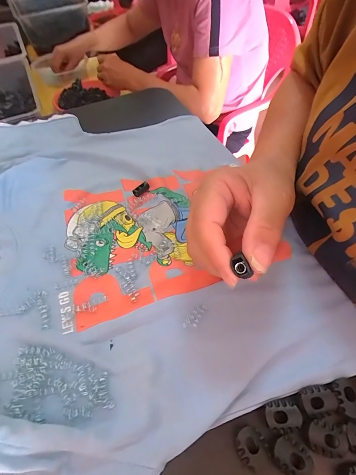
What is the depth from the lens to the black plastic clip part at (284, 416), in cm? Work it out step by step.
Edge pixels: (265, 416), (302, 416)
Physical size across the line of sight: about 2.3 cm
Apparent size = 302 - 265 = 37 px
Focal length: about 260 px
Depth = focal length * physical size / apparent size = 260 * 2.3 / 37 = 16.2 cm
